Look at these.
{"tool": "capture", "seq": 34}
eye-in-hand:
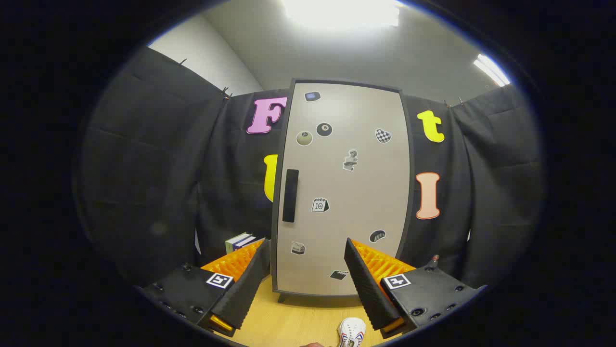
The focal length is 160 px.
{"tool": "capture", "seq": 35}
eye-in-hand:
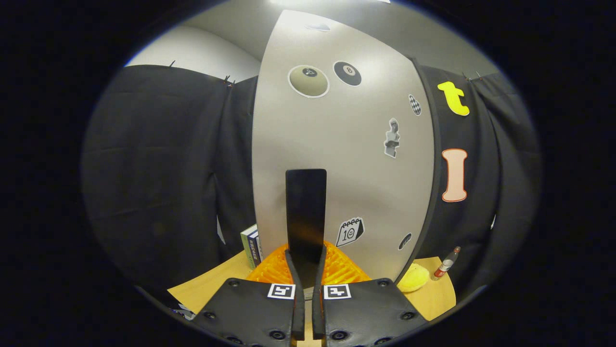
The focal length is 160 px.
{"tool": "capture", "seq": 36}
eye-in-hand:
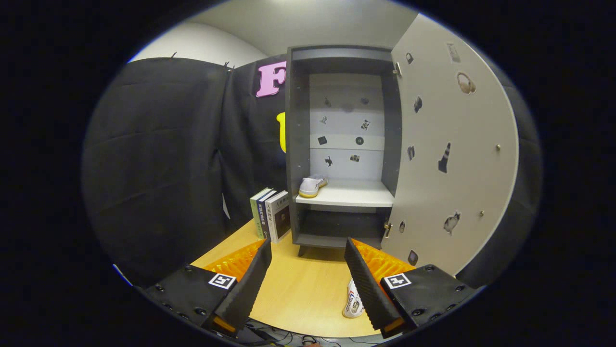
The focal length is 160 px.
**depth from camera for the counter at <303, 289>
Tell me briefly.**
I'd estimate 408 mm.

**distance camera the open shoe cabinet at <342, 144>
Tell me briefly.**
The camera is 695 mm from the open shoe cabinet at <342, 144>.

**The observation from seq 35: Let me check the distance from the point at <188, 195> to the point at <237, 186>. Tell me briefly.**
Approximately 322 mm.

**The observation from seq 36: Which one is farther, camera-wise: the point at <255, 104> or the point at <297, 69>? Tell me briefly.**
My answer is the point at <255, 104>.

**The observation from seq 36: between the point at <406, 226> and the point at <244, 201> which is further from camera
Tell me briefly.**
That's the point at <244, 201>.

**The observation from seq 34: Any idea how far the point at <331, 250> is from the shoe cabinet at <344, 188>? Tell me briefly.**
Straight line: 193 mm.

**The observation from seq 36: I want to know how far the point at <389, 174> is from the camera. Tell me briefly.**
Close to 574 mm.

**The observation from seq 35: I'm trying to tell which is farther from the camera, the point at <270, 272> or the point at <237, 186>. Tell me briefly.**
That's the point at <237, 186>.

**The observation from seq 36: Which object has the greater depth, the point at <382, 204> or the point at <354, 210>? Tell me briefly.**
Farther: the point at <354, 210>

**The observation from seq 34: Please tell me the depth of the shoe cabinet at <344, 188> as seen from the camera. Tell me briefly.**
Close to 377 mm.

